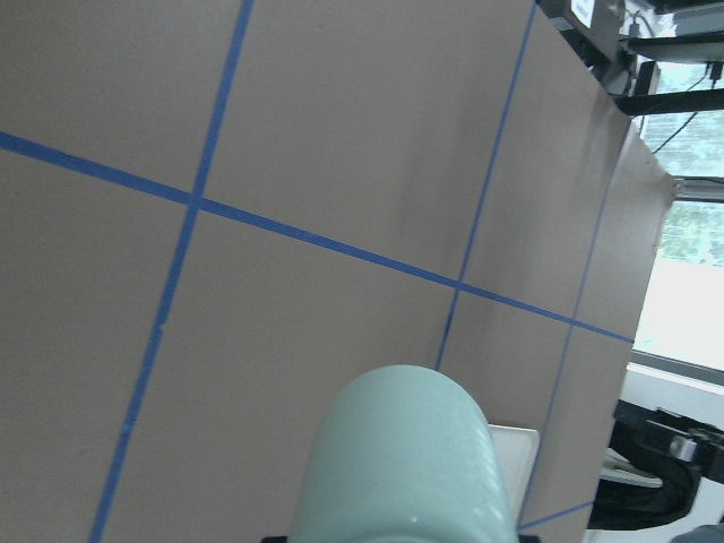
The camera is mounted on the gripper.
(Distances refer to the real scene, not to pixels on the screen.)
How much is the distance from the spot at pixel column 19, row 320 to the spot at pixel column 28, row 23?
~18.9 cm

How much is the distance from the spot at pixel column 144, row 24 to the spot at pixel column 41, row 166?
~12.4 cm

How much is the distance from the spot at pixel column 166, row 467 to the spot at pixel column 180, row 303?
~14.1 cm

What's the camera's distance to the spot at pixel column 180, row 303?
~42.5 cm

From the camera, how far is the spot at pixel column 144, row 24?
~37.1 cm

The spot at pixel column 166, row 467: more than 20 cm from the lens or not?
yes

